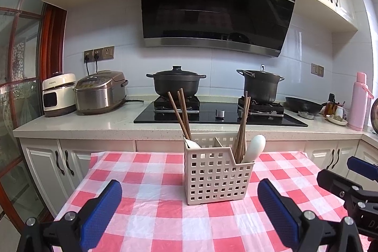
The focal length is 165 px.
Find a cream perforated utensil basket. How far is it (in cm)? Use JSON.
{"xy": [218, 173], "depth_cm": 32.9}
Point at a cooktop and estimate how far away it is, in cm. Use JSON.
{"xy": [217, 115], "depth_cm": 67.2}
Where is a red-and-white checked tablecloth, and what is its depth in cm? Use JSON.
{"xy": [180, 239], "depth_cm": 26.5}
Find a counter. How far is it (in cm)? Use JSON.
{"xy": [83, 126], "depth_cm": 58.2}
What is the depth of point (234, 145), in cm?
39.5
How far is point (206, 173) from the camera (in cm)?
32.6
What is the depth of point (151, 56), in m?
1.004
